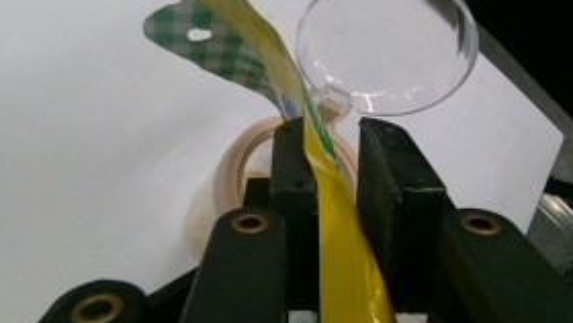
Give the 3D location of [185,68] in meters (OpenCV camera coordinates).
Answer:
(-0.073, -0.067, 0.319)

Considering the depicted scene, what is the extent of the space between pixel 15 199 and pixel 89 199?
1.50 inches

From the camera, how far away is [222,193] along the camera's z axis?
20.5 centimetres

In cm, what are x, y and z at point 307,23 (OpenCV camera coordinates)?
(0.9, -6.0, 19.2)

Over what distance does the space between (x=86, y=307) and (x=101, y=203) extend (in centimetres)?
22.4

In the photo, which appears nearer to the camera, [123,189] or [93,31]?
[123,189]

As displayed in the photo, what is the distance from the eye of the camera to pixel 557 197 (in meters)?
1.376

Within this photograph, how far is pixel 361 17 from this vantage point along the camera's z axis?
0.195 m

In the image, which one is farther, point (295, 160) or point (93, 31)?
point (93, 31)

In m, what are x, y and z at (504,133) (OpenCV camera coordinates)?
(0.211, -0.027, 0.424)

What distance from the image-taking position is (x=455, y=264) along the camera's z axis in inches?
2.74

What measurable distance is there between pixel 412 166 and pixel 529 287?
3.1cm

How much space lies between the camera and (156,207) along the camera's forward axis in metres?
0.281

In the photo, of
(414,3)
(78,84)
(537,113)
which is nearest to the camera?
(414,3)

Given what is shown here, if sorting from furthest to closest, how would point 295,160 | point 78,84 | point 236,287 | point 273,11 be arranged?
point 273,11
point 78,84
point 295,160
point 236,287

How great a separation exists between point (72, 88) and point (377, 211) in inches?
10.08

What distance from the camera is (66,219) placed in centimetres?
25.9

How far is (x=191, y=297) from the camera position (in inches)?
2.36

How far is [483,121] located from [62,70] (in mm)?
359

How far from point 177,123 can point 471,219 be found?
0.832ft

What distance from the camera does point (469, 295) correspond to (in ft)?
0.212

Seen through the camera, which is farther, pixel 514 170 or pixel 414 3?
pixel 514 170

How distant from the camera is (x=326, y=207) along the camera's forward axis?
0.088 meters
